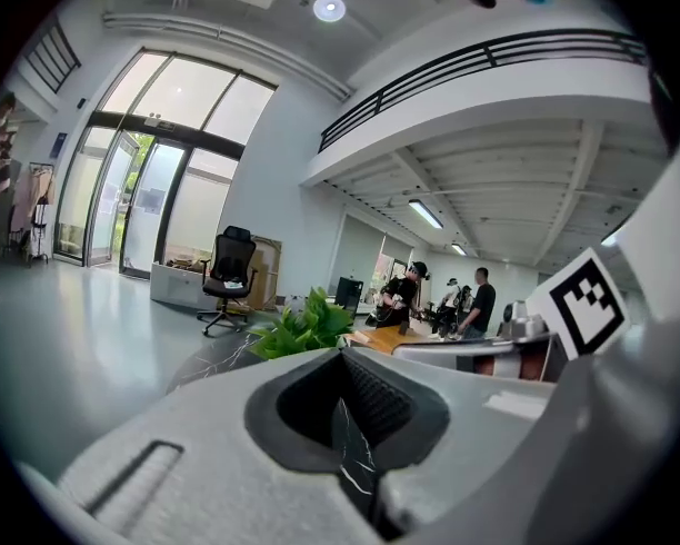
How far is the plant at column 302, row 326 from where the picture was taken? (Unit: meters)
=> 0.40 m or so.
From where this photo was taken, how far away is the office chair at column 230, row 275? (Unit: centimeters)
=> 197 cm, roughly.
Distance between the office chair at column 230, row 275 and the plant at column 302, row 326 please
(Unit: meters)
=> Somewhere around 2.07 m.
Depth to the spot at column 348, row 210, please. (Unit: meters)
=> The camera is 3.83 m from the spot at column 348, row 210.
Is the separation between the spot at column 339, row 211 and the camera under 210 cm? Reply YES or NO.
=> NO
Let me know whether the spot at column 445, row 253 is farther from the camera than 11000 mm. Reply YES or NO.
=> NO
